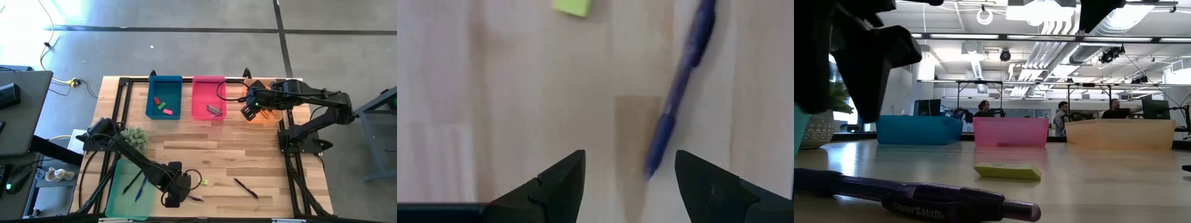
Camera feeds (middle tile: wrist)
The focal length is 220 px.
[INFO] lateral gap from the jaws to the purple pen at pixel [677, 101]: right by 3.2 centimetres
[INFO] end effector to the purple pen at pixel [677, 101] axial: 4.9 centimetres
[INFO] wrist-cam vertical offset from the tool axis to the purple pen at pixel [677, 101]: up by 1.9 centimetres
